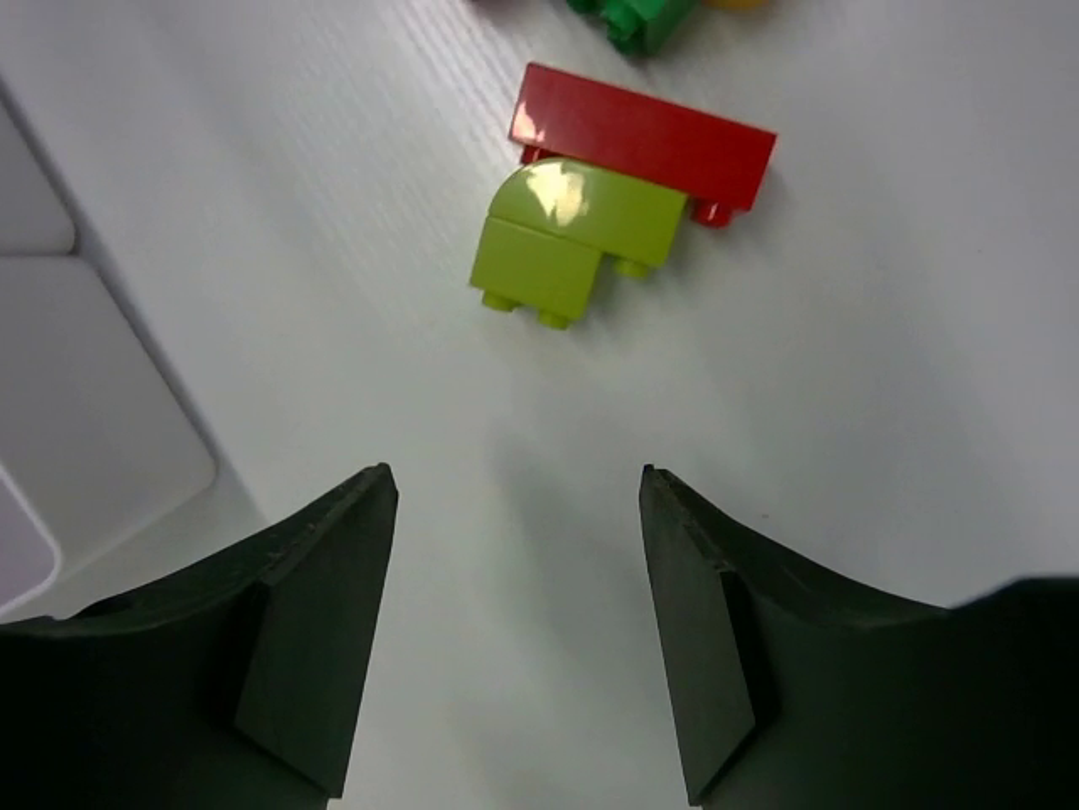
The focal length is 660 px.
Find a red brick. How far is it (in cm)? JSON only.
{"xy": [649, 144], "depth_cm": 16.4}
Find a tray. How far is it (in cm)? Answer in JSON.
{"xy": [68, 405], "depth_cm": 18.9}
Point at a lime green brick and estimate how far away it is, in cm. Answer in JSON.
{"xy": [565, 243], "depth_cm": 17.4}
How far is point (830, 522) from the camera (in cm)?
20.8
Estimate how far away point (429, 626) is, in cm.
23.9
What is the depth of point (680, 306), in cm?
20.0
